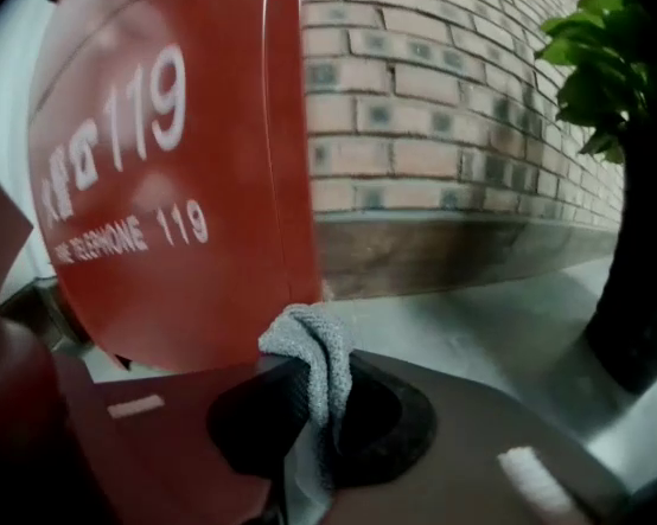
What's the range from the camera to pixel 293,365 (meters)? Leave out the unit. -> 0.082
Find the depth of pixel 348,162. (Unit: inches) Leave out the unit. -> 6.9
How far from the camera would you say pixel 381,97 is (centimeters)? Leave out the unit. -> 14.2
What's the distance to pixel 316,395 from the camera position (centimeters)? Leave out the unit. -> 8.6
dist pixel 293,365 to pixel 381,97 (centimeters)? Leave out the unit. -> 24.2
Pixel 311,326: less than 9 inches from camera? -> Yes.
